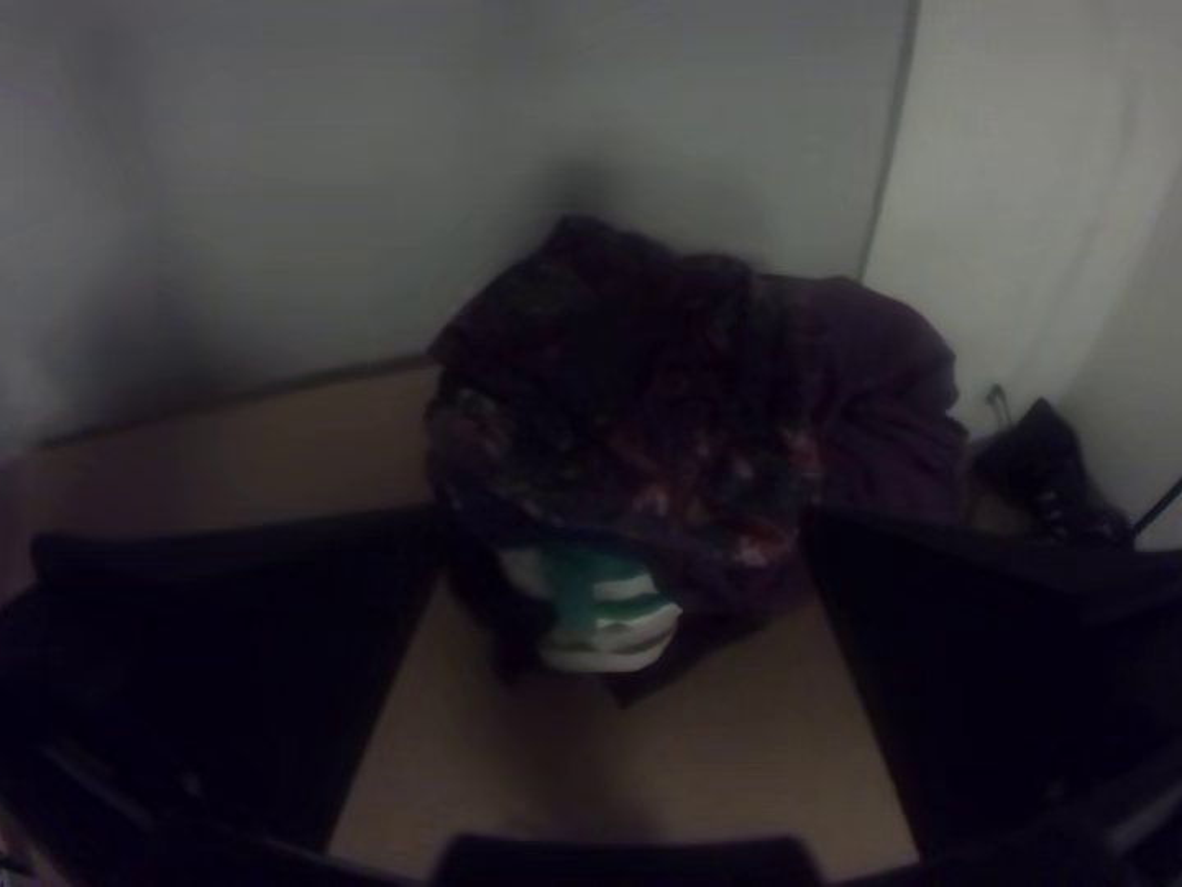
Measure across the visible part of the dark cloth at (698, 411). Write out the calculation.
Actual size ≈ 18.3 cm
Opposite edges: (658, 585), (734, 260)
Apparent size = sqrt((734 - 658)^2 + (585 - 260)^2) = 334 px
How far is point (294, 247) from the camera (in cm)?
59.2
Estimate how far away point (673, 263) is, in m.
0.327
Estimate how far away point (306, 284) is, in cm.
63.5
